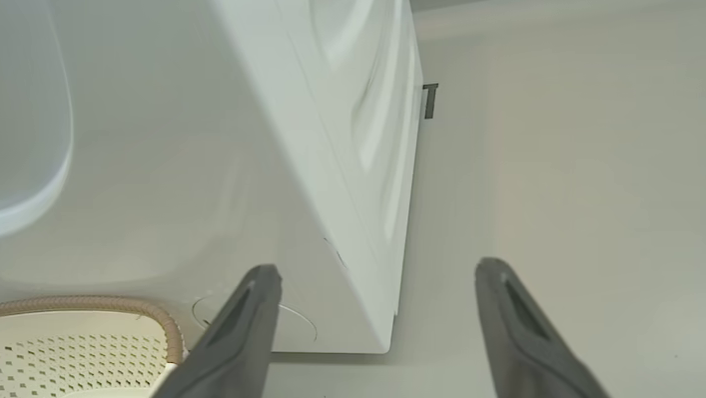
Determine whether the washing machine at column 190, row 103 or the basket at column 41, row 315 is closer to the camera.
The washing machine
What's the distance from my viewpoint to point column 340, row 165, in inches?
13.1 inches
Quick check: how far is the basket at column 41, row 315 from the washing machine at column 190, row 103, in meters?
0.328 meters
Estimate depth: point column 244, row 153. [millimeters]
263 millimeters
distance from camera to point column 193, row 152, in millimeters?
268 millimeters
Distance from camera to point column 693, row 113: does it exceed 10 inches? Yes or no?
Yes
